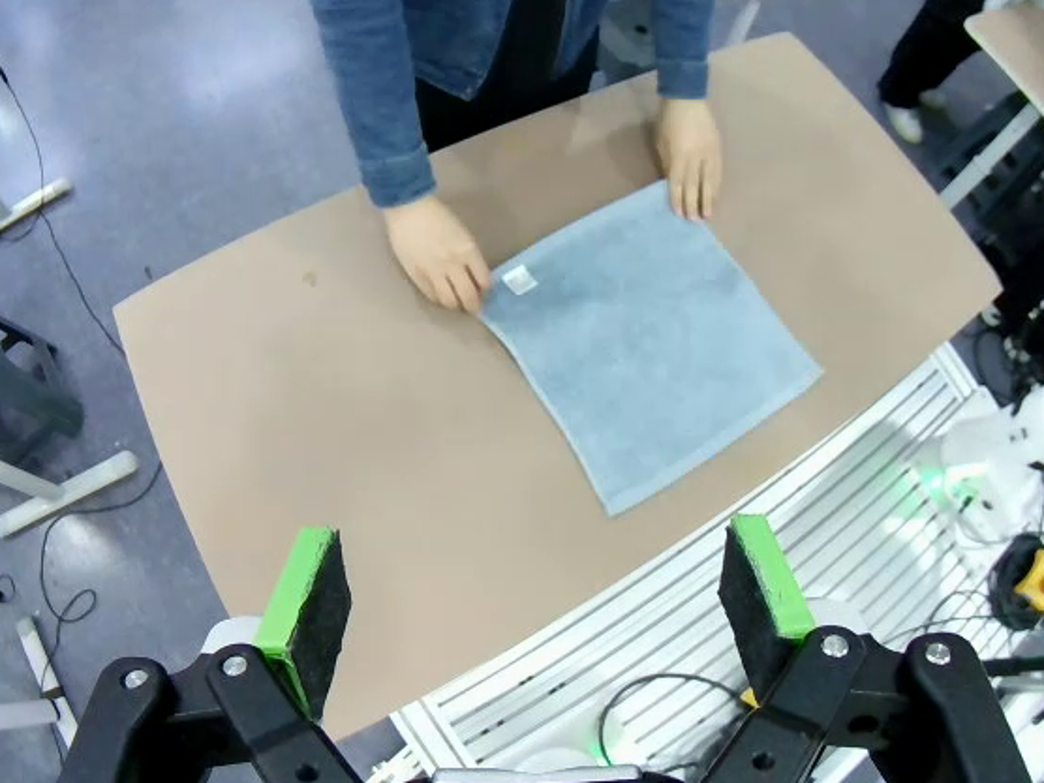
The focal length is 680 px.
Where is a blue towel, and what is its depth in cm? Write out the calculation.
Pixel: (641, 335)
Edge pixels: (574, 223), (719, 449)
Size in the image = √((719 − 574)² + (449 − 223)²) = 269 px
Actual size ≈ 34.3 cm
Depth = focal length × actual size / size in the image = 680 × 34.3 / 269 = 86.7 cm
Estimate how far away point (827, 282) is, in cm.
89.6
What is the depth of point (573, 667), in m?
0.804
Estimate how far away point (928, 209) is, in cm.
97.9
